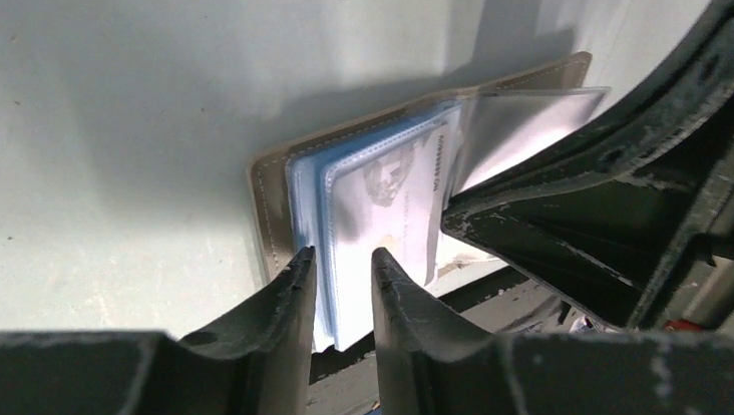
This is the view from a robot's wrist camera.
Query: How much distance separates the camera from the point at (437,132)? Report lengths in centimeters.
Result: Roughly 15.5 cm
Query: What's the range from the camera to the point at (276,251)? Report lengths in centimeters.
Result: Roughly 15.3 cm
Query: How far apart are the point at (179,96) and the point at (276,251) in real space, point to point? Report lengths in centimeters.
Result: Roughly 6.5 cm
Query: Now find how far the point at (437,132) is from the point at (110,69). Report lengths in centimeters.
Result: Roughly 10.3 cm
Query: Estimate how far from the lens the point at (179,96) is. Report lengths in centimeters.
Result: Roughly 10.7 cm
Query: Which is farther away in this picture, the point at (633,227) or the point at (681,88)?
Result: The point at (633,227)
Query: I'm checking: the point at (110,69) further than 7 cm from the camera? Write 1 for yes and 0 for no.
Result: 1
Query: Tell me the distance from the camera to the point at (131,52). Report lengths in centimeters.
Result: Roughly 9.6 cm
